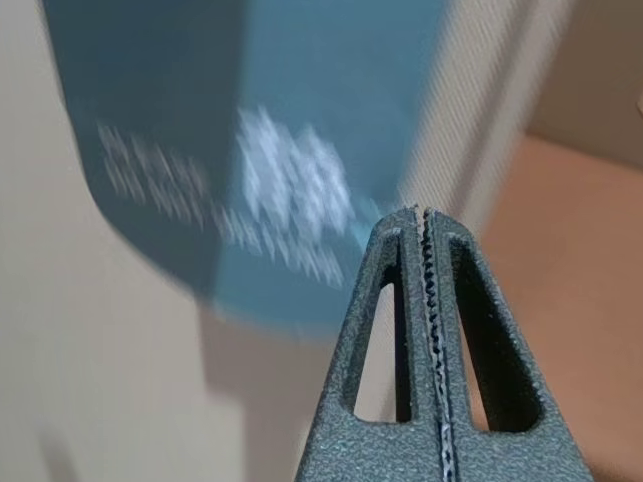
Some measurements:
which farther the point at (298,37) vs the point at (459,111) = The point at (459,111).
the sign at (274,103) or the point at (488,25) farther away = The point at (488,25).
distance from camera to the point at (260,353) = 293 millimetres.
the point at (268,84) camera distance = 133 millimetres.
the point at (555,214) range from camera = 729 millimetres.
